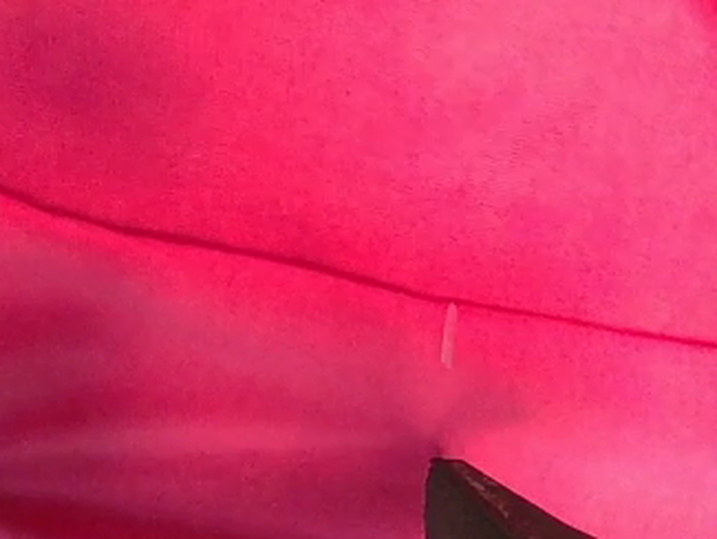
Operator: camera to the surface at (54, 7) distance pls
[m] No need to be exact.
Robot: 0.12 meters
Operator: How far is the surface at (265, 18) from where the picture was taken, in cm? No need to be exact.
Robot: 13 centimeters
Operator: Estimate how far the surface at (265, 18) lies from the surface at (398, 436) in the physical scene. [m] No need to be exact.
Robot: 0.07 meters
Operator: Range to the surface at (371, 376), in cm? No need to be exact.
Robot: 14 centimeters
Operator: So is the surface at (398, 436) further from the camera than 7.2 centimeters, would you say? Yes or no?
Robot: Yes
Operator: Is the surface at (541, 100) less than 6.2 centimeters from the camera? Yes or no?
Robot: No
